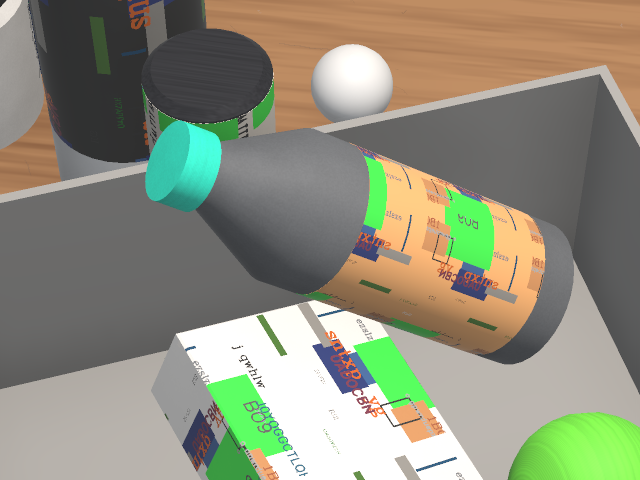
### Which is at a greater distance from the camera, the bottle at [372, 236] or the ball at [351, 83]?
ball

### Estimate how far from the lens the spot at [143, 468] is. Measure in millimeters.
759

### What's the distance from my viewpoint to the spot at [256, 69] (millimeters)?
724

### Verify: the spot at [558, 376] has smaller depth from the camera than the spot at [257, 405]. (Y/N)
N

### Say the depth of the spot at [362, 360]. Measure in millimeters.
688

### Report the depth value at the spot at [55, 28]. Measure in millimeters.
767

